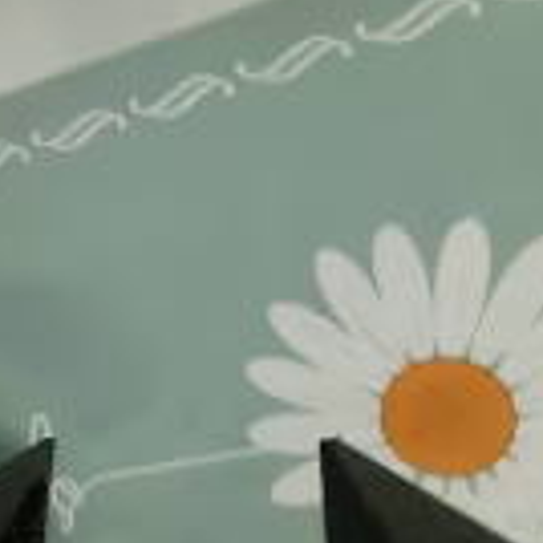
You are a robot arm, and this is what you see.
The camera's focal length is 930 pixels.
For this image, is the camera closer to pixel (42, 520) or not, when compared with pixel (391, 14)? Yes.
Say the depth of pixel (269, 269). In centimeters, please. About 28.2 cm.
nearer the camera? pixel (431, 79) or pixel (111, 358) Pixel (431, 79).
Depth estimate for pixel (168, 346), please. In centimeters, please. About 29.5 cm.
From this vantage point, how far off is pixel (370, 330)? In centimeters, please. About 27.8 cm.
